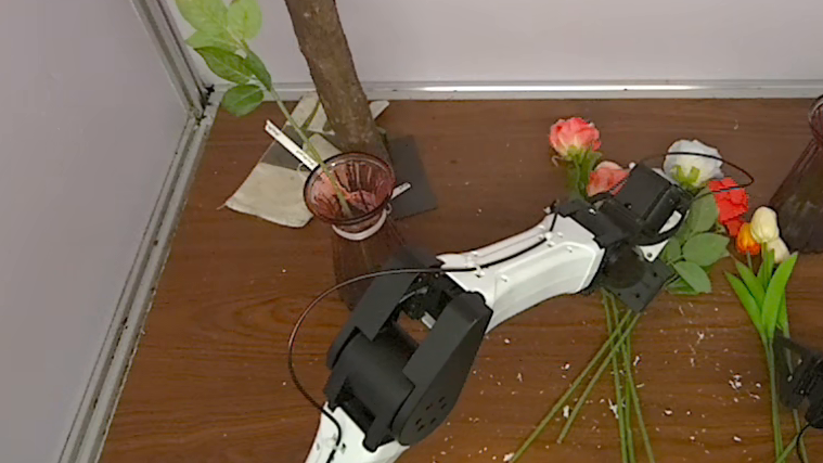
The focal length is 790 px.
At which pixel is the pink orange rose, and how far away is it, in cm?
(221, 25), 78.7 cm
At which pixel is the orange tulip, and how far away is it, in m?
(746, 238), 1.017 m
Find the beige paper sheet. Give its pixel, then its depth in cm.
(267, 191), 112.8 cm
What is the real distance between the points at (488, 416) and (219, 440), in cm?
30.6
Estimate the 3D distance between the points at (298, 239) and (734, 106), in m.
0.682
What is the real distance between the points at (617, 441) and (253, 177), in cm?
63.0
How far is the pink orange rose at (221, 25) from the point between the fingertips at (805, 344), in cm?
69.9
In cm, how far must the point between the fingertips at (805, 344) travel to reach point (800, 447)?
11.8
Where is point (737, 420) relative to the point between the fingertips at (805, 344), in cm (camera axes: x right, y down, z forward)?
-6.2, 9.6, 4.1
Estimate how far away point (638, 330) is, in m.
0.966
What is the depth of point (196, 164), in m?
1.173
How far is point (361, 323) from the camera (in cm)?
60.1
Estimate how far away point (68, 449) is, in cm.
93.7
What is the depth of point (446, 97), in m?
1.261
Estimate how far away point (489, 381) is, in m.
0.934
